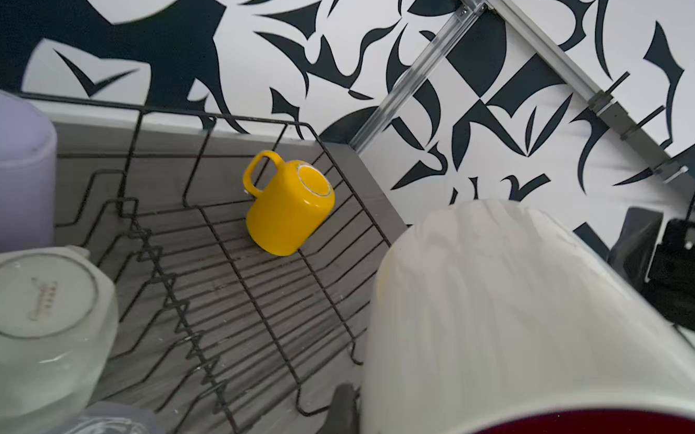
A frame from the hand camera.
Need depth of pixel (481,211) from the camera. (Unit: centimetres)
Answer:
Around 10.5cm.
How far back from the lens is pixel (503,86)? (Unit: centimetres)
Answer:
About 73.0cm.
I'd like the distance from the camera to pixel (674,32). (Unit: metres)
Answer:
Estimated at 0.554m.
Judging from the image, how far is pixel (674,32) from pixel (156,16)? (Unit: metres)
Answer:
Roughly 0.797m.
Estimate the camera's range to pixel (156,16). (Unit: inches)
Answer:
Depth: 16.8in.
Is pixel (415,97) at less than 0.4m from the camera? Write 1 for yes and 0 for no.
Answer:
0
